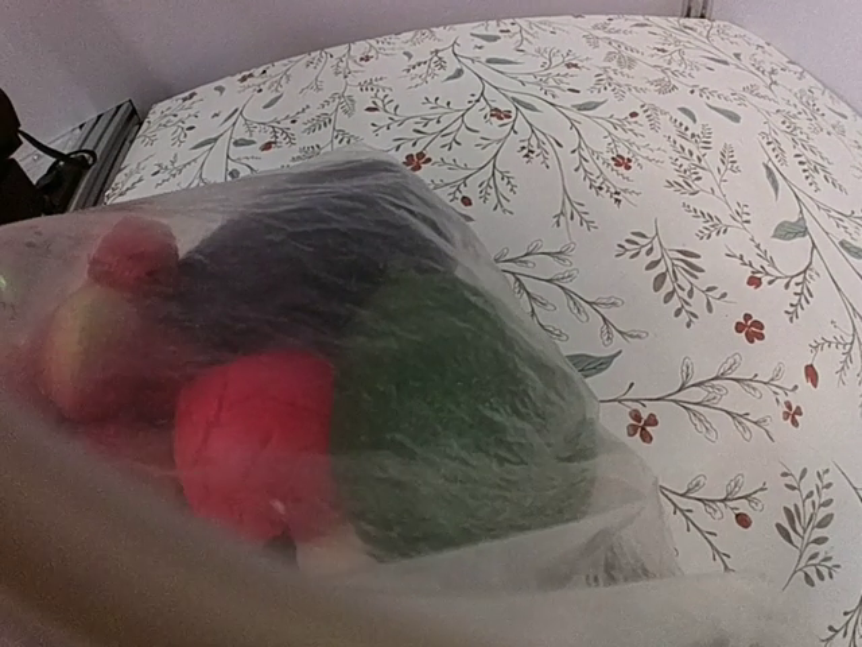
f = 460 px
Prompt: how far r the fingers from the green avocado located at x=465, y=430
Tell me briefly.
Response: approx 53 millimeters

